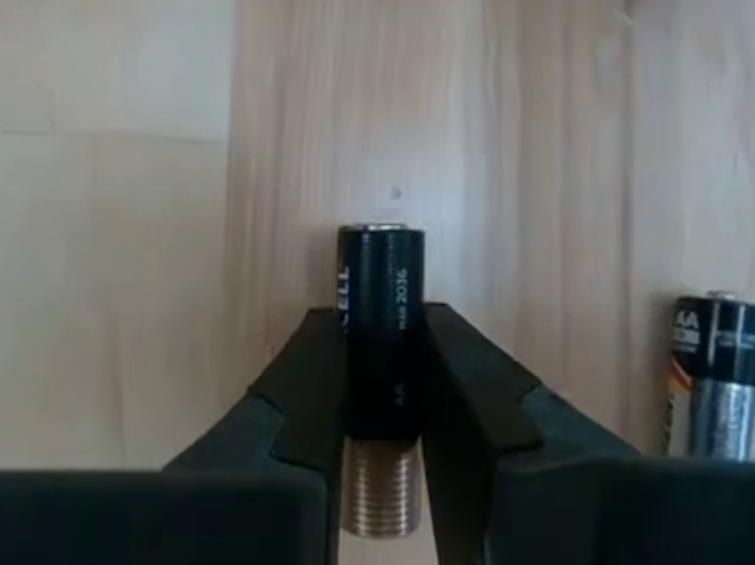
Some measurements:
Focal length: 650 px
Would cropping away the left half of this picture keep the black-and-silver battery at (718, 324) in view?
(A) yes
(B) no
(A) yes

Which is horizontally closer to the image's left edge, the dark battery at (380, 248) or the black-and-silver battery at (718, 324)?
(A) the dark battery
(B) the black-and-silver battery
(A) the dark battery

